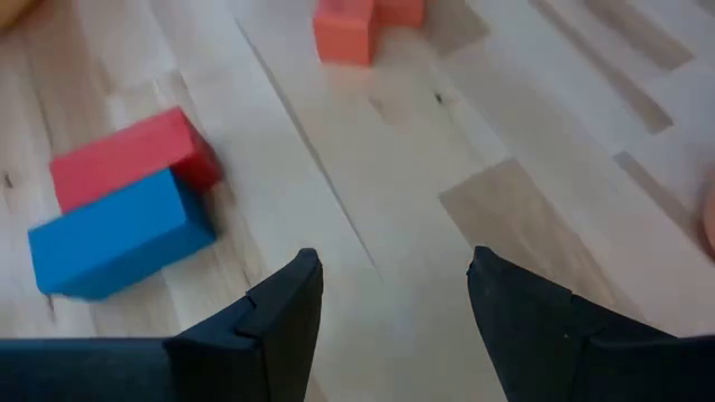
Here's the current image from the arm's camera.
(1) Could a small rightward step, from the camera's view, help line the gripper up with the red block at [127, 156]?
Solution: No
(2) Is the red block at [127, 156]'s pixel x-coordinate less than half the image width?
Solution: Yes
